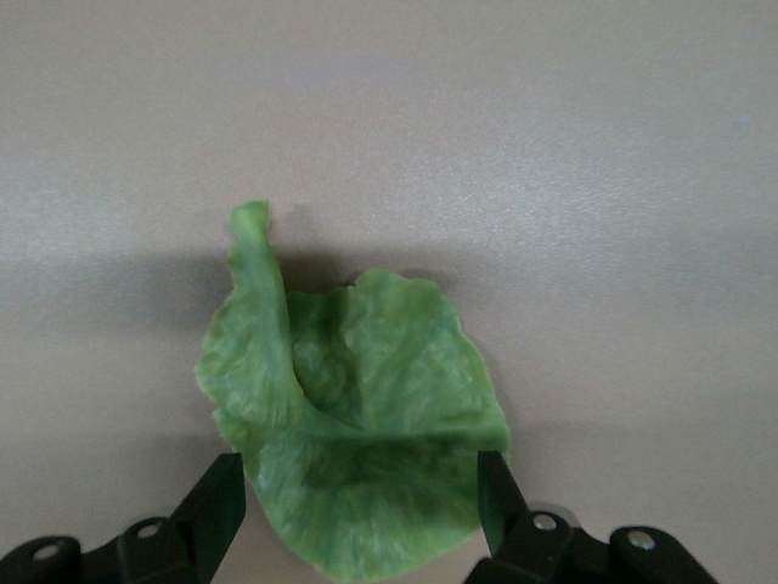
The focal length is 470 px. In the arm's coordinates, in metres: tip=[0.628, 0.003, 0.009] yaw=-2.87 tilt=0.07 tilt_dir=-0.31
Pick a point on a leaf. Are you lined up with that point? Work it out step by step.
Leaf: at (353, 392)
Going straight down, the gripper lands at: (360, 465)
Gap right in the image ≈ -0.002 m
Gap up in the image ≈ 0.026 m
Image right, in the arm's axes = (cos(yaw), sin(yaw)) = (cos(-2.87), sin(-2.87)) = (-0.963, -0.268)
Image up, in the arm's axes = (-sin(yaw), cos(yaw)) = (0.268, -0.963)
Move = gap right · image right + gap up · image up = -0.002 · (-0.963, -0.268) + 0.026 · (0.268, -0.963) = (0.009, -0.025) m
New position = tip + move = (0.628, 0.003) + (0.009, -0.025) = (0.637, -0.022) m
Distance to move = √(0.009² + (-0.025)²) = 0.027 m
Lined up (within 0.02 m)? 0.027 ≥ 0.02, so no
